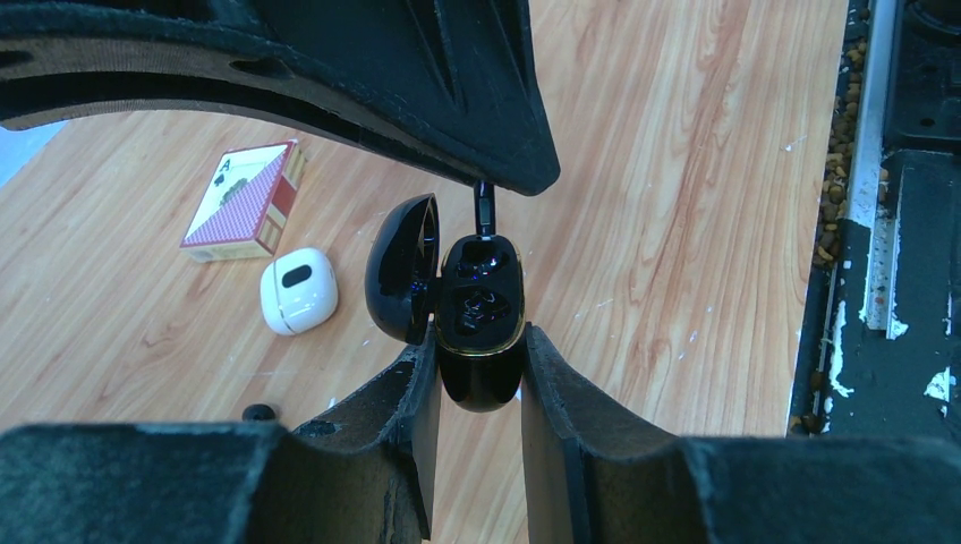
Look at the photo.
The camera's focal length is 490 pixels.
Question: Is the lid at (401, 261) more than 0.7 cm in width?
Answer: yes

